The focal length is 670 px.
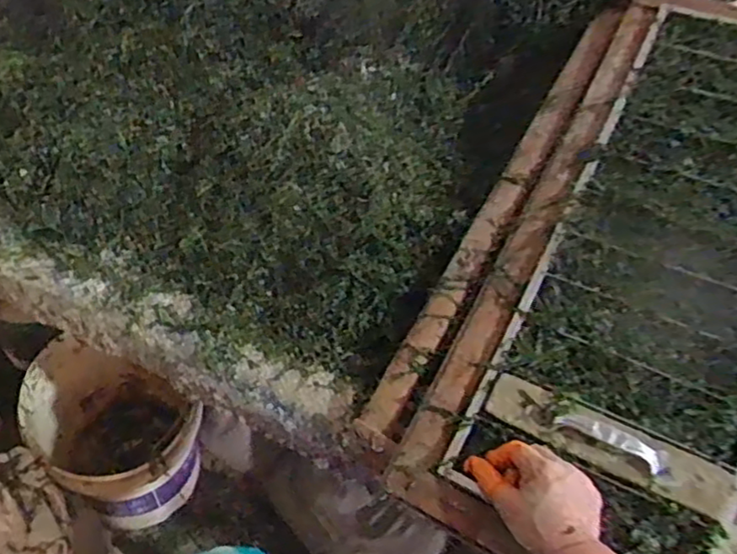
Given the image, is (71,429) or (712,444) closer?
(712,444)

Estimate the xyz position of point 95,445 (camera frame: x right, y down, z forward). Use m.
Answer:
(-0.677, 0.420, 1.566)

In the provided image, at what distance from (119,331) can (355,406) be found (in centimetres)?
32.8

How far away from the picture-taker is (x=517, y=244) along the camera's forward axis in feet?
2.87

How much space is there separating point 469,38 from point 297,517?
998 millimetres

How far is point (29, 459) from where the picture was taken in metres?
1.10

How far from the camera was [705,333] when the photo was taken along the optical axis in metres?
0.78

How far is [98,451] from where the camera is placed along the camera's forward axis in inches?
61.86

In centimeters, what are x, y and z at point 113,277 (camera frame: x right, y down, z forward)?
(-35.9, 0.1, 89.7)

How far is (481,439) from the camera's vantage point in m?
0.74

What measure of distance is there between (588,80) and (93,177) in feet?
2.33

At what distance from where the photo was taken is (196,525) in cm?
149.2

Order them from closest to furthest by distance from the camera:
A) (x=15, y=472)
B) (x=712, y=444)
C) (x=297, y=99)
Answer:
1. (x=712, y=444)
2. (x=297, y=99)
3. (x=15, y=472)

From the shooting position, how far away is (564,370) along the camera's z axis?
0.78 m

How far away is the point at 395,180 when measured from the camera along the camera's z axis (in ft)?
3.07

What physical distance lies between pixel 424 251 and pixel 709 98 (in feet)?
1.28

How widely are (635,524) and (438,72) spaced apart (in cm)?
73.1

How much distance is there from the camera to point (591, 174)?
88.2 centimetres

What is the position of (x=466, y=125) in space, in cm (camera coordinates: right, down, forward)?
(14.8, -24.4, 115.2)

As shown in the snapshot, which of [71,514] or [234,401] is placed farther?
[71,514]

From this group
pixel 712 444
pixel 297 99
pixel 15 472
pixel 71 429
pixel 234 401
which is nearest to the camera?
pixel 712 444

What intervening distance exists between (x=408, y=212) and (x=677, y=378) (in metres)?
0.36
